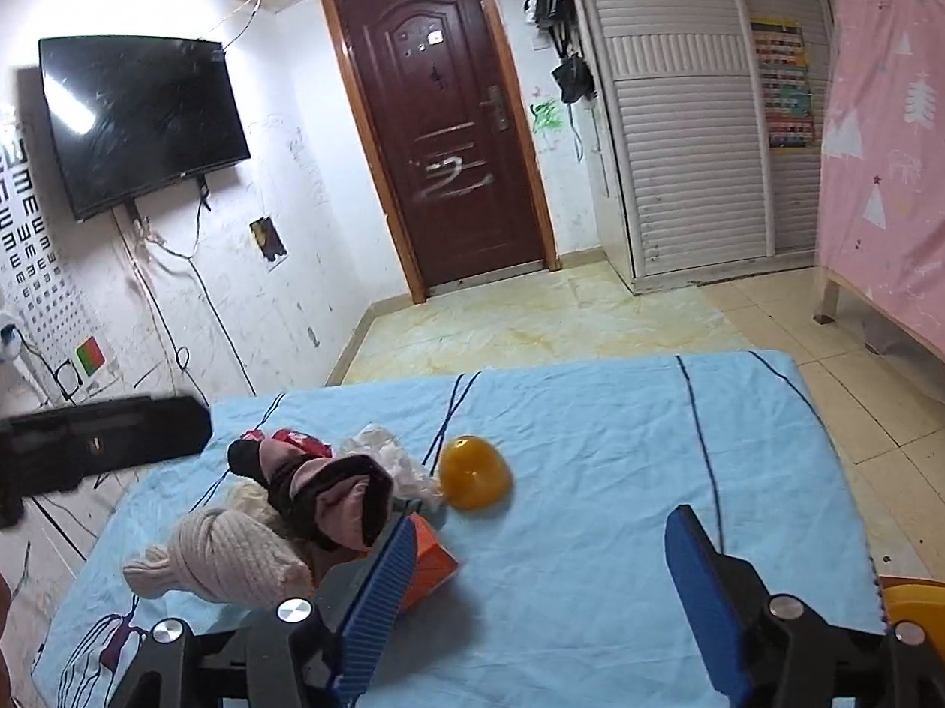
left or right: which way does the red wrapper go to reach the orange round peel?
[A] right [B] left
A

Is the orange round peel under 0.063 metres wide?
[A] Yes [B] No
A

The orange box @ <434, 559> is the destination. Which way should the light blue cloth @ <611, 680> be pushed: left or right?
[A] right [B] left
B

